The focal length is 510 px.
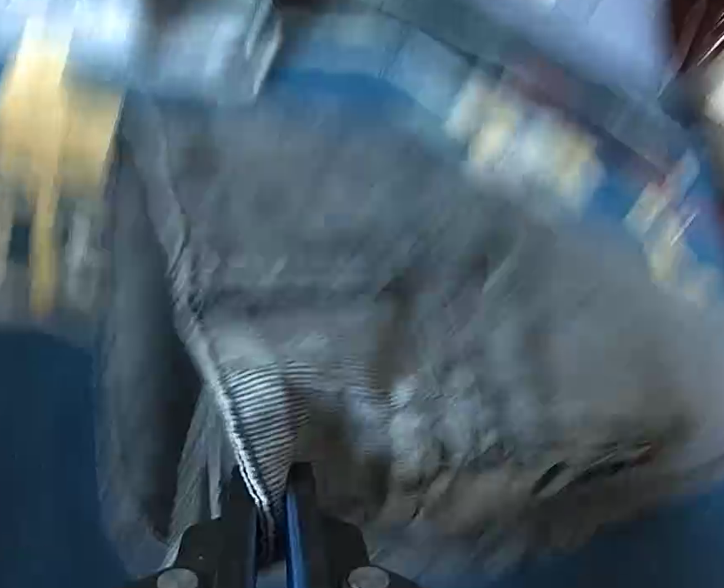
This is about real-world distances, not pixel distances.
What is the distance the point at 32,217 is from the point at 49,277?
0.030m

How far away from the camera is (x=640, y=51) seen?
1.615 ft

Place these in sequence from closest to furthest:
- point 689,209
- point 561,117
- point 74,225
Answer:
point 74,225
point 561,117
point 689,209

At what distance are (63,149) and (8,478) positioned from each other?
14.8cm

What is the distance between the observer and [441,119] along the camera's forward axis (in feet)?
1.235

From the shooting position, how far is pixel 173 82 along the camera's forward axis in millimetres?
249

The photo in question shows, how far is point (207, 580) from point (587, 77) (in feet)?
1.815

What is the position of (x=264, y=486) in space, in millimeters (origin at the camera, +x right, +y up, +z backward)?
(-21, -42, -105)

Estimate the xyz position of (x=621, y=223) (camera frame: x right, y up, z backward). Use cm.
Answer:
(26.2, 7.4, -46.4)

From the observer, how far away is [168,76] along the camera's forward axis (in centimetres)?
24.7

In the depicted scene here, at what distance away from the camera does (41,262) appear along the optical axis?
16.8 cm

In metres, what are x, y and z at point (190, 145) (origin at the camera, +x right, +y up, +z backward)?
(-0.082, 0.075, -0.235)

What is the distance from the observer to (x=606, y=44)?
47.2 cm

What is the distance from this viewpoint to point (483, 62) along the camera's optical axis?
424 millimetres

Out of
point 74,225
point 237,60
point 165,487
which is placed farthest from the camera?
point 237,60

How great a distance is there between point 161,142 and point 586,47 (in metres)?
0.456

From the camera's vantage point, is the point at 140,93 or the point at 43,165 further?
the point at 140,93

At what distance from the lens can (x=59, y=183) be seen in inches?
7.43

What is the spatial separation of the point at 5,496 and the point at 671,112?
2.311 ft

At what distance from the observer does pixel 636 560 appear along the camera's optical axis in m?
0.267

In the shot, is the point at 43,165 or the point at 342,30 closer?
the point at 43,165

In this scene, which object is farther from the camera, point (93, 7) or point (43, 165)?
point (93, 7)

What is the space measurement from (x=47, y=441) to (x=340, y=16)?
0.347 m
